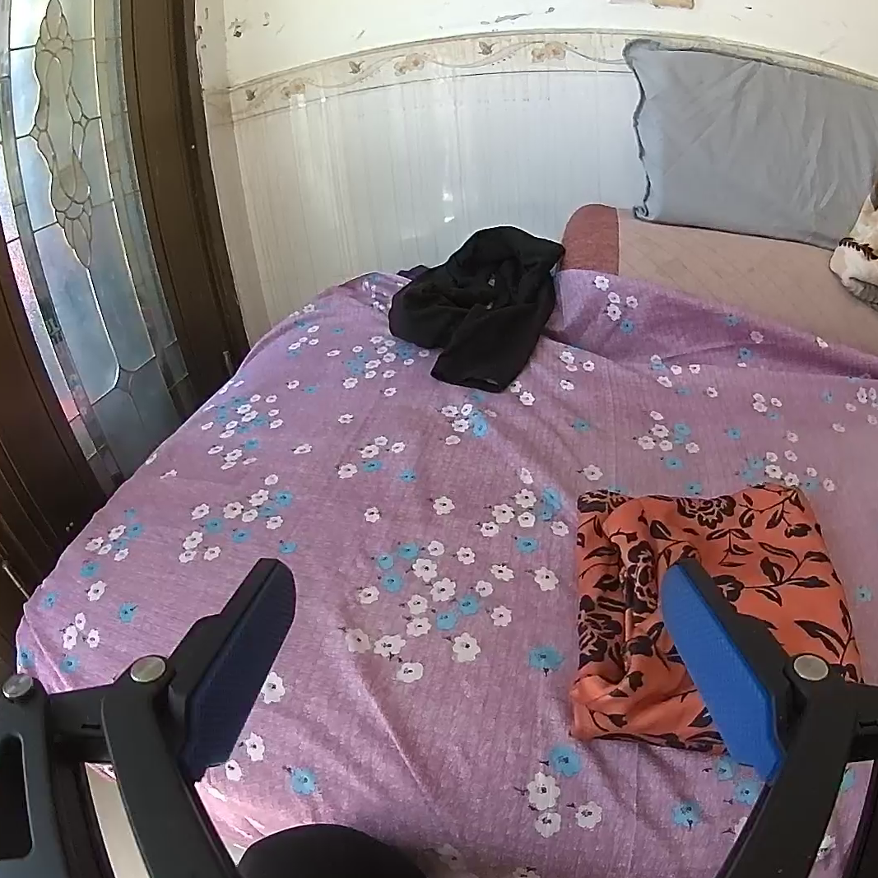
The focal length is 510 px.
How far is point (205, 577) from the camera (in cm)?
43.8
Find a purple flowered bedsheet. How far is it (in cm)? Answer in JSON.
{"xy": [410, 716], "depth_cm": 32.7}
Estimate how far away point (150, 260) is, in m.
0.911
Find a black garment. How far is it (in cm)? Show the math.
Location: (487, 304)
Opposite edges: (412, 280), (542, 327)
Apparent size = √((542 - 412)² + (327 - 280)²) = 138 px
Real size ≈ 22.3 cm
Depth = focal length · real size / apparent size = 510 · 22.3 / 138 = 82.4 cm
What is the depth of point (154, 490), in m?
0.557
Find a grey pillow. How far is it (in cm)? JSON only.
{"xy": [753, 147], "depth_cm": 73.0}
